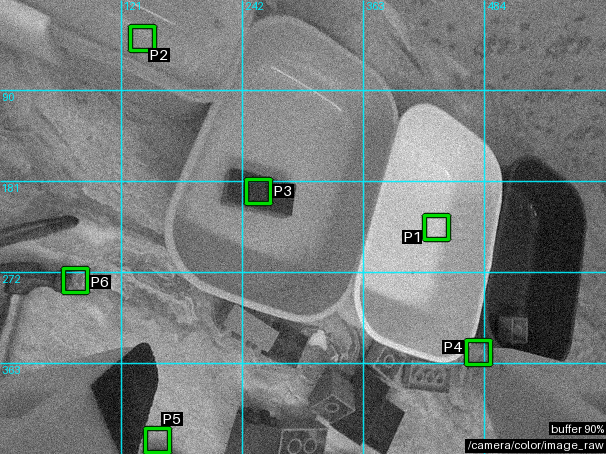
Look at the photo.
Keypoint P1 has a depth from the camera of four hundred fifty-three millimetres.
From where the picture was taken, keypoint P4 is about four hundred seventy-one millimetres away.
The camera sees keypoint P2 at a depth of two hundred twenty millimetres.
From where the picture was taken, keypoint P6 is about two hundred eighty-three millimetres away.
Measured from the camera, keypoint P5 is two hundred ninety-eight millimetres away.
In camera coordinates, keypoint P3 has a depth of three hundred thirty-four millimetres.
